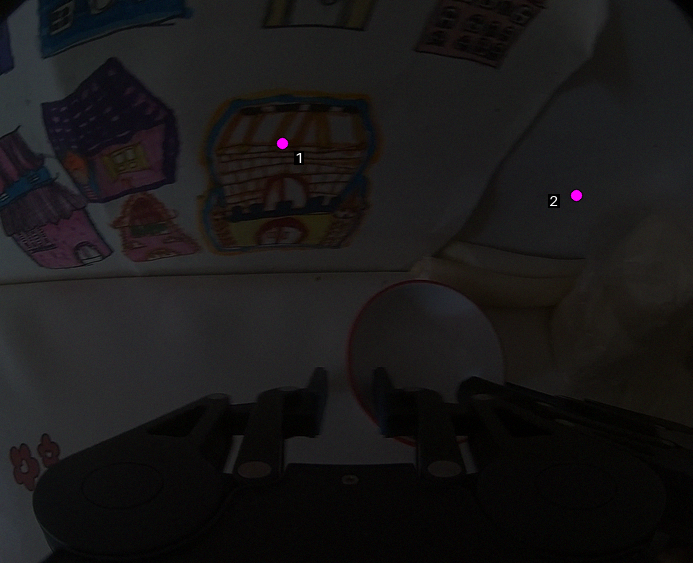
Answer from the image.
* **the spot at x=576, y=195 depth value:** 165 mm
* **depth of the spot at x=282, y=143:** 118 mm
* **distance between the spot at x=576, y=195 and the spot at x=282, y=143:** 181 mm
